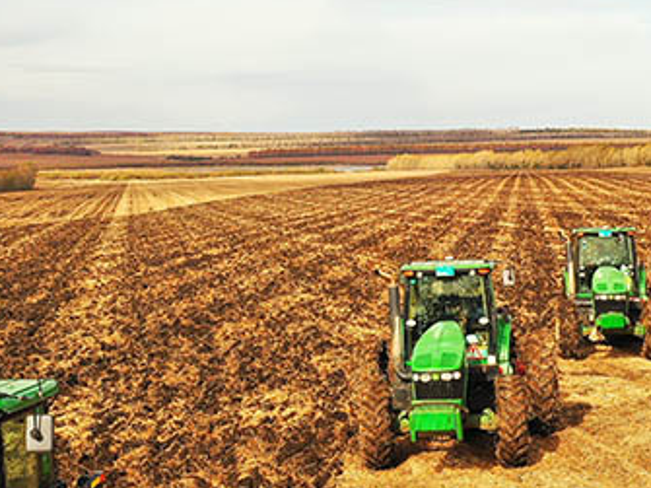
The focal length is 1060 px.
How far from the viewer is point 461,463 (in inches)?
518

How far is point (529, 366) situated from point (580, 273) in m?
6.36

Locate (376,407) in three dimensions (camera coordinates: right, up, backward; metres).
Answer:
(0.63, -1.95, -12.79)

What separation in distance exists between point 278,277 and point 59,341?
32.9 ft

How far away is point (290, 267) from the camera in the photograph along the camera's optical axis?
34.9m

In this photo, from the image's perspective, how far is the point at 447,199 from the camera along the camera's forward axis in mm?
68724

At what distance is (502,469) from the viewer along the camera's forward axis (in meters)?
12.8

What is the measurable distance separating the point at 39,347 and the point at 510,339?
12191 millimetres

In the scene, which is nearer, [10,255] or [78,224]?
[10,255]

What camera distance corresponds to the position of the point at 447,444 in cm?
1336

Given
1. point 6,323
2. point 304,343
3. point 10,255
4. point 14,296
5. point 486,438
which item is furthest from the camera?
point 10,255

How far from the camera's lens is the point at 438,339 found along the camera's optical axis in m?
13.0

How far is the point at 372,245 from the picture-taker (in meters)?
40.7

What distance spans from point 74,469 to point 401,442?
404 centimetres

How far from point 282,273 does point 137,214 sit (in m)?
35.5

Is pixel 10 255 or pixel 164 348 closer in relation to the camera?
pixel 164 348

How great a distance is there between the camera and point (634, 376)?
17.3m

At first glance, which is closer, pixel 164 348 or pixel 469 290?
pixel 469 290

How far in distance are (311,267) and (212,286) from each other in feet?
15.0

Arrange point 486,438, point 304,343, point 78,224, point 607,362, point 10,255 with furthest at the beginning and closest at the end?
point 78,224 → point 10,255 → point 304,343 → point 607,362 → point 486,438

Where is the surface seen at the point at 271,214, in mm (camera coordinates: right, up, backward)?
(-2939, 1663, -61076)

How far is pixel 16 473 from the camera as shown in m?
6.89

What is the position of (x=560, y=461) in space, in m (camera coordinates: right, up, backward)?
(2.93, -2.70, -13.02)
